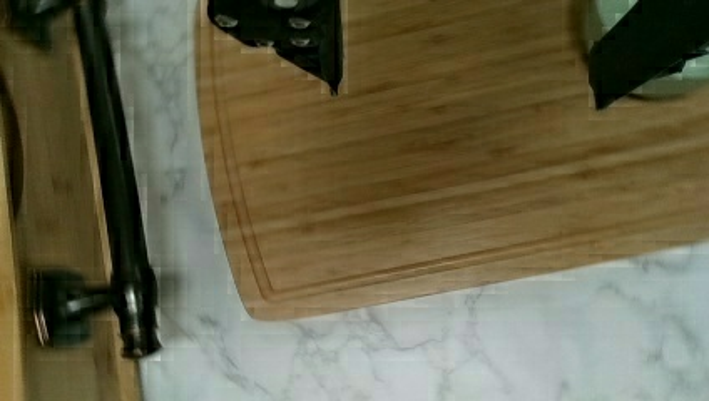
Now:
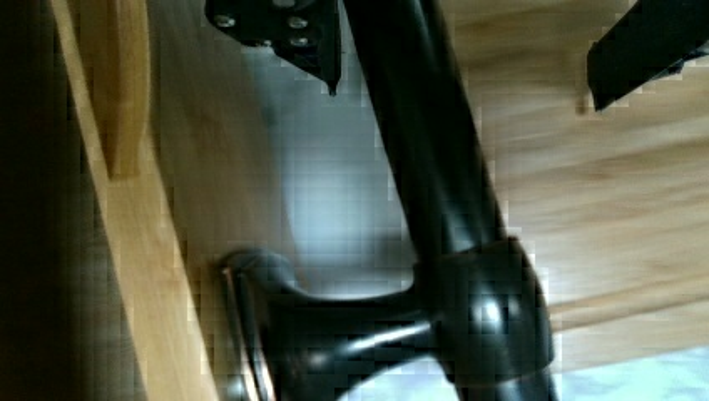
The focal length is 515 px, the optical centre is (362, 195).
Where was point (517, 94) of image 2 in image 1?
[273, 192]
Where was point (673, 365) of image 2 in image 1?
[350, 324]
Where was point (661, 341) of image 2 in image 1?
[332, 308]
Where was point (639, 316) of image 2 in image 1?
[323, 296]
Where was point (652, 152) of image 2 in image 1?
[332, 220]
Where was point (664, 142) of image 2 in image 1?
[338, 215]
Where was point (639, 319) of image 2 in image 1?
[322, 297]
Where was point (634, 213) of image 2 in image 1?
[323, 247]
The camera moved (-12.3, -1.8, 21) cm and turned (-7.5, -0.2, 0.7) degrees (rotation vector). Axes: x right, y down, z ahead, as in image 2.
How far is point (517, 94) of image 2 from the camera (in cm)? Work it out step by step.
Match in image 1: (273, 192)
Lens distortion: small
Without the rotation = (273, 192) rotated by (7.5, 0.2, -0.7) degrees = (274, 125)
Parallax in x = 274 - 517 = -243 px
Pixels from centre = 274 - 362 = -88 px
Depth = (focal length * move right - pixels from centre * move ahead) / parallax = (515 * (-12.3) - (-88) * 21) / (-243) = (-6334.5 - (-1848)) / (-243) = -4486.5 / (-243) = 18.5 cm
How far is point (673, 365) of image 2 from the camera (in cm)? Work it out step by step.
Match in image 1: (350, 324)
Lens distortion: small
Without the rotation = (350, 324) rotated by (7.5, 0.2, -0.7) degrees = (353, 254)
Parallax in x = 353 - 673 = -320 px
Pixels from centre = 353 - 362 = -9 px
Depth = (focal length * move right - pixels from centre * move ahead) / parallax = (515 * (-12.3) - (-9) * 21) / (-320) = (-6334.5 - (-189)) / (-320) = -6145.5 / (-320) = 19.2 cm
